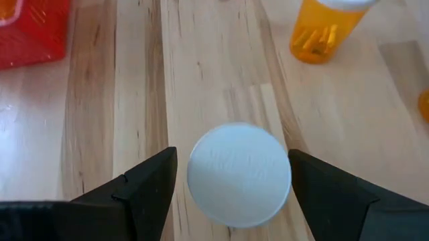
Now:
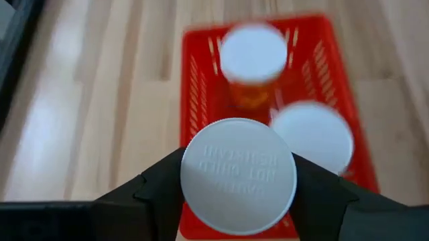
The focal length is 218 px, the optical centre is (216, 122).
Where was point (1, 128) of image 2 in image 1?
out of view
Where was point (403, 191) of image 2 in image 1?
[133, 38]
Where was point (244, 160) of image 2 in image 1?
moved
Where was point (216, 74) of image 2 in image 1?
out of view
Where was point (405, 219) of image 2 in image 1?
on the gripper
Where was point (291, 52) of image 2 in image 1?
out of view
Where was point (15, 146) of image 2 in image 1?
out of view
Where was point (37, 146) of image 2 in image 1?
out of view
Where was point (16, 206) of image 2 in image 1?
on the gripper
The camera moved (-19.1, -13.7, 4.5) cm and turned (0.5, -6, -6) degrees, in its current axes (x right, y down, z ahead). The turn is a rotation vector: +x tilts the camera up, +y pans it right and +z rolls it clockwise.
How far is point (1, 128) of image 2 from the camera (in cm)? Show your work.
In image 1: out of view, so can't triangulate
Estimated depth ≈ 23.5 cm
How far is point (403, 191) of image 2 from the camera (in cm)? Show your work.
In image 1: (133, 38)
Lens distortion: small
Corrected for the turn = (133, 38) rotated by (-0.5, 6, 6) degrees = (167, 36)
Disparity in x = 167 - 403 = -236 px
Pixels from centre = 167 - 216 = -49 px
Depth = (focal length · move right - pixels from centre · move ahead) / disparity = (218 · (-19.1) - (-49) · 4.5) / (-236) = (-4163.8 - (-220.5)) / (-236) = -3943.3 / (-236) = 16.7 cm
